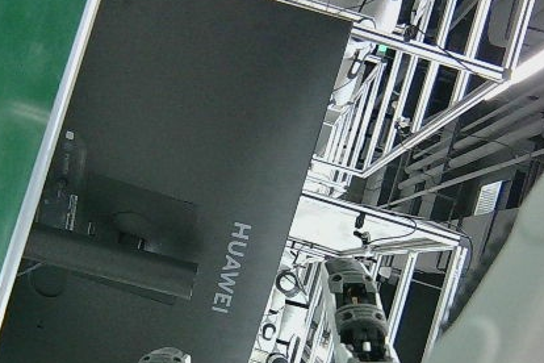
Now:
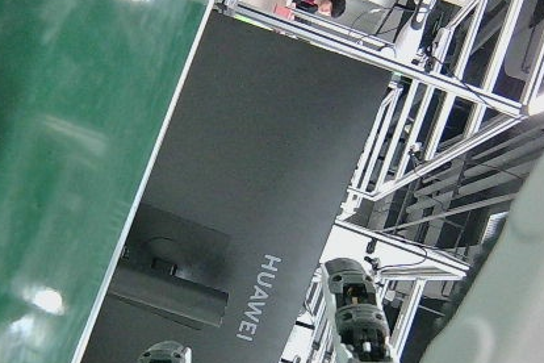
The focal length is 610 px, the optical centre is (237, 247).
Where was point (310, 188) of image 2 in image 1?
[275, 151]
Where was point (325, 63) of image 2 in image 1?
[282, 19]
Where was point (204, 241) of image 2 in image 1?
[171, 213]
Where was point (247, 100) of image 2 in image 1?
[204, 63]
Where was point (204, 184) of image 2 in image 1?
[166, 154]
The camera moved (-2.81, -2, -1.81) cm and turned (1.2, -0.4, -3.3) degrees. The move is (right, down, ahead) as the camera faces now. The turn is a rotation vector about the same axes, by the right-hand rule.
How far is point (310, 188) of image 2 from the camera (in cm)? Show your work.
Same point in image 1: (275, 151)
Lens distortion: small
With the camera's turn undone = (275, 151) rotated by (-1.2, 0.4, 3.3) degrees = (284, 166)
Disparity in x = 284 - 310 = -26 px
Pixels from centre = 284 - 237 = 47 px
Depth = (focal length * move right - pixels from centre * move ahead) / disparity = (610 * (-2.81) - 47 * (-1.81)) / (-26) = (-1714.1 - (-85.07)) / (-26) = -1629.03 / (-26) = 62.7 cm
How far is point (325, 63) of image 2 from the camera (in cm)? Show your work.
Same point in image 1: (282, 19)
Lens distortion: small
With the camera's turn undone = (282, 19) rotated by (-1.2, 0.4, 3.3) degrees = (299, 36)
Disparity in y = 36 - 63 = -27 px
Pixels from centre = 36 - 247 = -211 px
Depth = (focal length * move down - pixels from centre * move ahead) / disparity = (610 * (-2) - (-211) * (-1.81)) / (-27) = (-1220 - 381.91) / (-27) = -1601.91 / (-27) = 59.3 cm
